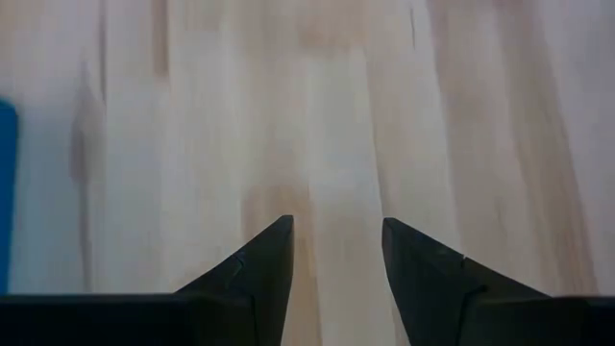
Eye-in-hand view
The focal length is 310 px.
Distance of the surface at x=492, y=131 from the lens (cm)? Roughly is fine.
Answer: About 20 cm from the camera.
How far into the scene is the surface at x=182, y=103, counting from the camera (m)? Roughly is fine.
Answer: I'd estimate 0.20 m.
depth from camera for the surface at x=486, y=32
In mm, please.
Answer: That's 205 mm.
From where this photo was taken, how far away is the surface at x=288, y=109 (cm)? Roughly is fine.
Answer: Maybe 20 cm.
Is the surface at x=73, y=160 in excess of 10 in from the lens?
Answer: No.
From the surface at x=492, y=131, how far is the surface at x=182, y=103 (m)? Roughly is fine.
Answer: Roughly 0.20 m.
